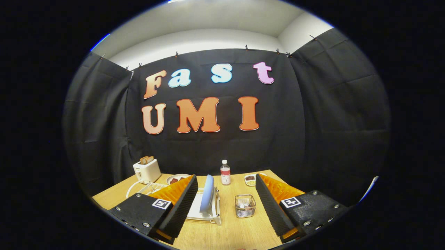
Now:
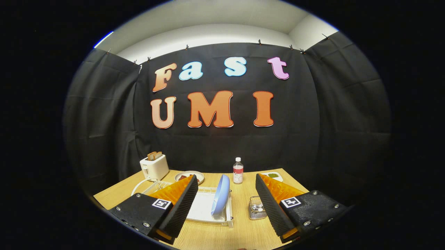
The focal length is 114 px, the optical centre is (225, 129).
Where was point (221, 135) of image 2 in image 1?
[209, 140]
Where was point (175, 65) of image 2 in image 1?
[164, 72]
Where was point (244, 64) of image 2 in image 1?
[230, 71]
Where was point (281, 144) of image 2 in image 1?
[267, 146]
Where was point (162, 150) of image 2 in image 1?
[153, 155]
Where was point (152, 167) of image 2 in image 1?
[145, 171]
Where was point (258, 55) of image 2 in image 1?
[244, 60]
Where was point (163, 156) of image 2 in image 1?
[155, 160]
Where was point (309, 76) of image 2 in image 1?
[295, 80]
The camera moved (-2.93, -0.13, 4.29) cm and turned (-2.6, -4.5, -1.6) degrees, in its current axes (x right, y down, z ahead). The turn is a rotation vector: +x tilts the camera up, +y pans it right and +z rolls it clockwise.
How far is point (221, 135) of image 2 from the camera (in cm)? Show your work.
Same point in image 1: (209, 140)
Lens distortion: small
Corrected for the turn = (209, 140) rotated by (2.6, 4.5, 1.6) degrees = (218, 134)
Parallax in x = 218 - 221 = -3 px, too small to triangulate
Estimated depth ≈ 81.3 cm
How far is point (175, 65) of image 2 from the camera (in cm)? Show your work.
Same point in image 1: (164, 72)
Lens distortion: too large to triangulate
Estimated depth ≈ 79.2 cm
